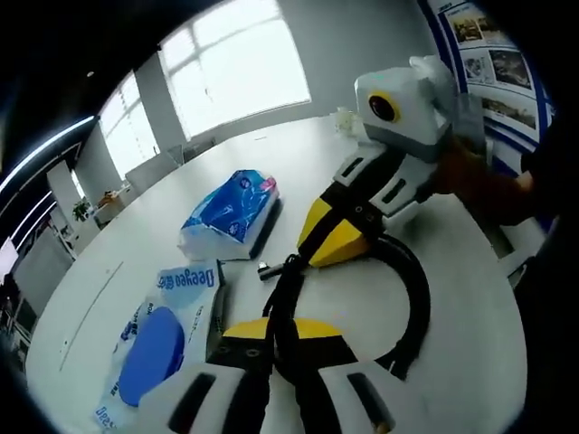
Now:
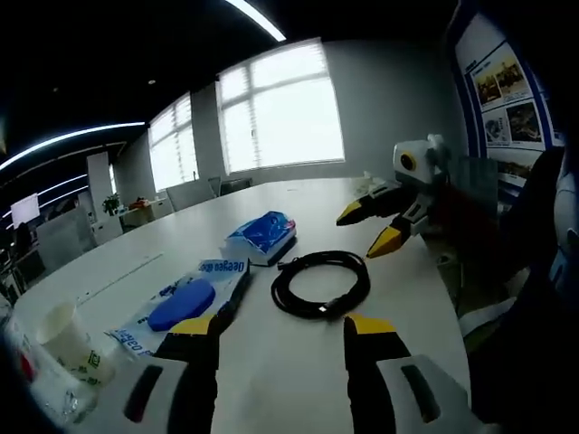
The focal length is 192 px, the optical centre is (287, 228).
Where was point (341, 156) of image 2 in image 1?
[307, 97]
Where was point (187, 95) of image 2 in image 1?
[131, 73]
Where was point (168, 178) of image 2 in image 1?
[130, 162]
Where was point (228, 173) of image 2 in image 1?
[188, 138]
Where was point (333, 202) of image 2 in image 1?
[312, 144]
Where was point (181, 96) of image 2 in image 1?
[125, 77]
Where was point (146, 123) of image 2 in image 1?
[95, 116]
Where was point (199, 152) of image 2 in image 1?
[154, 125]
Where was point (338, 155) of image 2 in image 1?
[303, 96]
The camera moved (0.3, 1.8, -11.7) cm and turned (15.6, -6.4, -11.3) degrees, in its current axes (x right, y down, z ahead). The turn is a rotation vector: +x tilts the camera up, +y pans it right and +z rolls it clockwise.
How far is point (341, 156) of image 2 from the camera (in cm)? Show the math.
In image 1: (307, 97)
Lens distortion: too large to triangulate
Estimated depth ≈ 208.0 cm
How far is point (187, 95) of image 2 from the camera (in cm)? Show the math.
In image 1: (131, 73)
Lens distortion: too large to triangulate
Estimated depth ≈ 260.7 cm
